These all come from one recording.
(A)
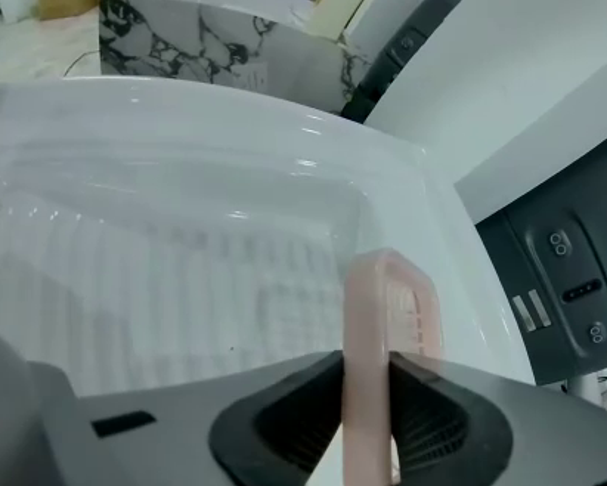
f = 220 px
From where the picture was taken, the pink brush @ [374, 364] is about 9 cm away.
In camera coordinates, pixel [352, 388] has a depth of 9 cm.
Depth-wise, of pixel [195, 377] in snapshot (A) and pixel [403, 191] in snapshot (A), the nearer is pixel [195, 377] in snapshot (A).
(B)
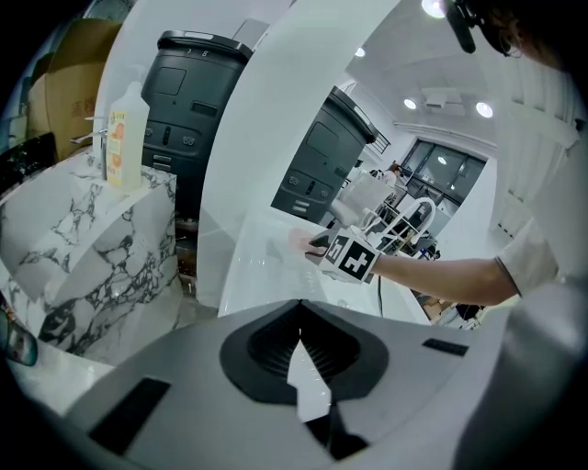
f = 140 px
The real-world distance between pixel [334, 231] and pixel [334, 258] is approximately 11 cm.
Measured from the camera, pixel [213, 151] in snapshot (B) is 30 cm away.
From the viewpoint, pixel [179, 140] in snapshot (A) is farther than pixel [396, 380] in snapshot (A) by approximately 6 cm.
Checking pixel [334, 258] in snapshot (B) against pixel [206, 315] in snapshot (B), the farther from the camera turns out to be pixel [206, 315] in snapshot (B).
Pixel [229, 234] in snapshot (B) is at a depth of 47 cm.
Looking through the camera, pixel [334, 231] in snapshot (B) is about 32 cm away.
